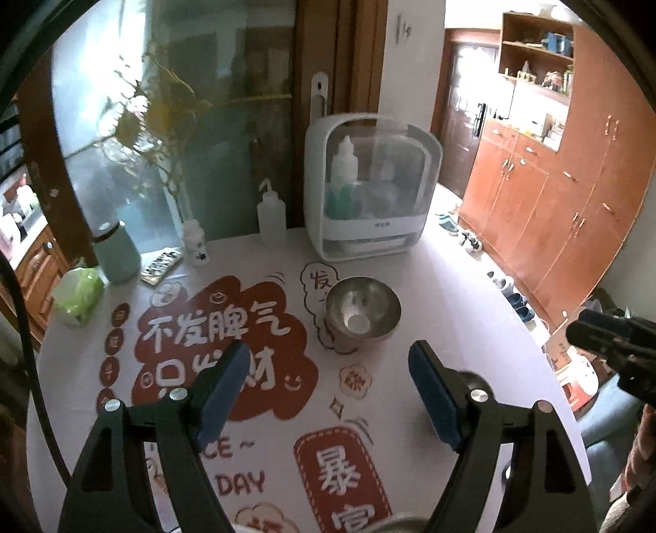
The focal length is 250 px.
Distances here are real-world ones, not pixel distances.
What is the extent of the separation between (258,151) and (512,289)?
1851 millimetres

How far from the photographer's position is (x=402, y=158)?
1.418 feet

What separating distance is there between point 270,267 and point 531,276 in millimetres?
1851

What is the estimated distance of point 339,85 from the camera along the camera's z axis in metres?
0.42

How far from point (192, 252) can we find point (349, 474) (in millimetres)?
501

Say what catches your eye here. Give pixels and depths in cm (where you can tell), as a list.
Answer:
- green tissue pack (78, 295)
- mint-green cylindrical container (117, 252): 42.7 cm
- white squeeze bottle (271, 219): 52.6 cm

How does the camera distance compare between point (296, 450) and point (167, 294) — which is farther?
point (167, 294)

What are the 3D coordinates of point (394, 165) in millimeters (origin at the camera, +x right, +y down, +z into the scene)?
(132, -218, 442)

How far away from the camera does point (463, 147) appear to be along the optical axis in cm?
227.6

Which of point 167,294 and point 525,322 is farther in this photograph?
point 525,322

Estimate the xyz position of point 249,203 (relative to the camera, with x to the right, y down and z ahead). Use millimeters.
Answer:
(-188, -184, 583)

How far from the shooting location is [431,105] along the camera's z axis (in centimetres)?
48.1

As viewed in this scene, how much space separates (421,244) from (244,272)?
1.438 ft

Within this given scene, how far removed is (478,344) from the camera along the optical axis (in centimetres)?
40.7

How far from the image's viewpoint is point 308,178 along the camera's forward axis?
0.46 meters

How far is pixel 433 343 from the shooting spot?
411mm

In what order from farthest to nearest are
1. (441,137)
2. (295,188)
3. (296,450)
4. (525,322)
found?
1. (441,137)
2. (525,322)
3. (295,188)
4. (296,450)

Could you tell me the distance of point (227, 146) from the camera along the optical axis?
0.47 meters
